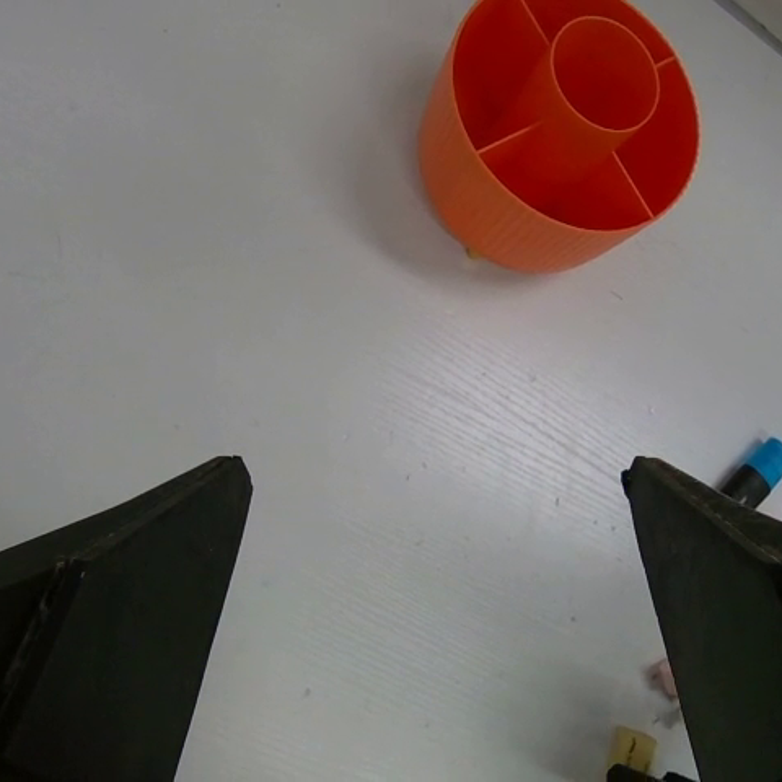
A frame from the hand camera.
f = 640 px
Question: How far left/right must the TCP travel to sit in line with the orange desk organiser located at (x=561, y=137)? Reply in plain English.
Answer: Roughly 2.2 in right for the orange desk organiser located at (x=561, y=137).

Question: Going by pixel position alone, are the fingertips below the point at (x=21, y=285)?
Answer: Yes.

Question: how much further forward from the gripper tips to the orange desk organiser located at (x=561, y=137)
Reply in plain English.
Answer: Approx. 8.6 in.

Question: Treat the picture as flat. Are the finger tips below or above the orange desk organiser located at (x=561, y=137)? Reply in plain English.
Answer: The finger tips appear below the orange desk organiser located at (x=561, y=137) in the picture.

